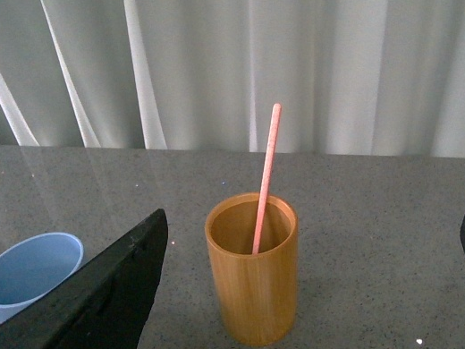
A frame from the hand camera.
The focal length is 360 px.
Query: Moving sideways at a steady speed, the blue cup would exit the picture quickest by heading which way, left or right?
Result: left
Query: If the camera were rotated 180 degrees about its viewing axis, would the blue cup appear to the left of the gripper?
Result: no
